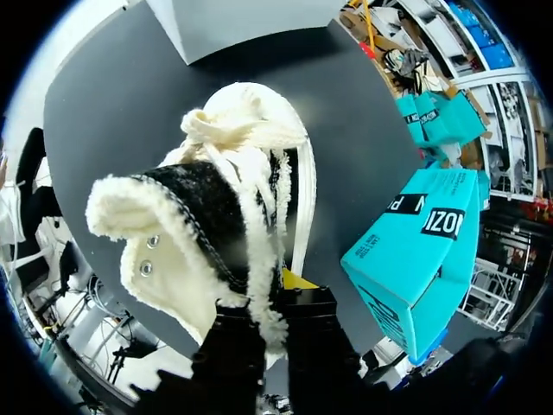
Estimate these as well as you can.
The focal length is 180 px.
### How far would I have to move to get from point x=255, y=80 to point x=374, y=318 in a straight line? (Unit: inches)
Approx. 21.7 inches

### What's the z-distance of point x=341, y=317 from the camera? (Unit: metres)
Approx. 0.311 metres

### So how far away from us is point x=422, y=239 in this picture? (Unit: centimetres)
Approx. 18.6 centimetres

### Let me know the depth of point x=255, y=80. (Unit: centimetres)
Approx. 21.7 centimetres

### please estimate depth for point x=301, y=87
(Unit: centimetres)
Approx. 23.6 centimetres

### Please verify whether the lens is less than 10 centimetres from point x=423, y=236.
Nope

